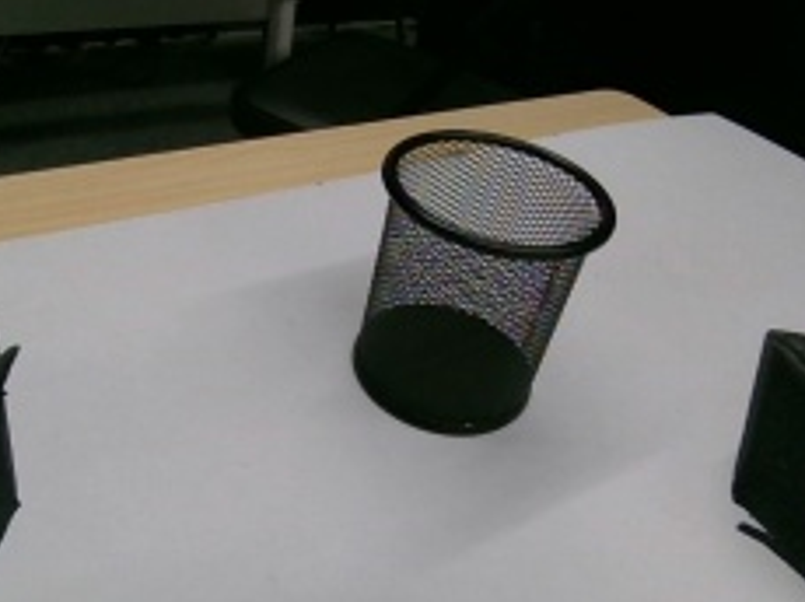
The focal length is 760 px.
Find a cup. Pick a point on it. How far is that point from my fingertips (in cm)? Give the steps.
Where the fingertips would meet: pixel (392, 370), depth ≈ 11.2 cm
Cup: pixel (484, 278), depth ≈ 27.1 cm
Ahead = object depth − fingertip depth = 27.1 − 11.2 = 15.9 cm
Right of the fingertips ≈ 4.7 cm
Down from the fingertips ≈ -3.0 cm
Total distance = √(ahead² + right² + down²) = √(15.9² + 4.7² + (-3.0)²) = 16.8 cm
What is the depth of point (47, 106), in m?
1.839
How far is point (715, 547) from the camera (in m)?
0.300
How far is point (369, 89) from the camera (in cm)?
110.6
